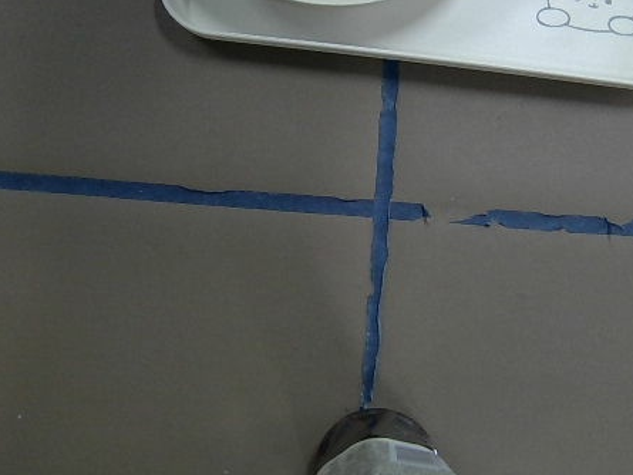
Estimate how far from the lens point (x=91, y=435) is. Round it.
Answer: Depth: 36 centimetres.
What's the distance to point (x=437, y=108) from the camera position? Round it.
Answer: 37 centimetres from the camera.
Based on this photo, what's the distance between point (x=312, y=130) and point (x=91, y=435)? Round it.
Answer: It's about 20 centimetres.
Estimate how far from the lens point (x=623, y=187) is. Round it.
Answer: It's about 36 centimetres away.
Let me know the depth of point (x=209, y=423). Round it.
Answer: Roughly 35 centimetres from the viewpoint.
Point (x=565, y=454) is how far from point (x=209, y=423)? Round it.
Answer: They're about 19 centimetres apart.
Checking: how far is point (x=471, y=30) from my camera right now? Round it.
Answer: Maybe 37 centimetres.
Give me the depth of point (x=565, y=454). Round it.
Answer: 34 centimetres or so.
